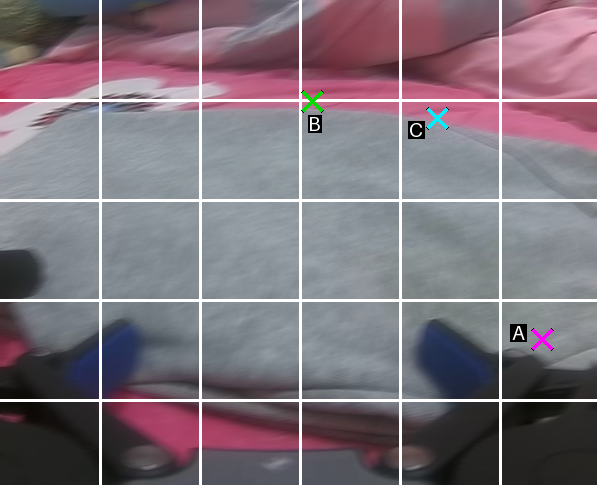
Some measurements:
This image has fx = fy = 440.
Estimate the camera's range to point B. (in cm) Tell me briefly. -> Approximately 44.4 centimeters.
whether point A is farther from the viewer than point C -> nope
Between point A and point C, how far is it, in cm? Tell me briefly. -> approx 30.9 centimeters
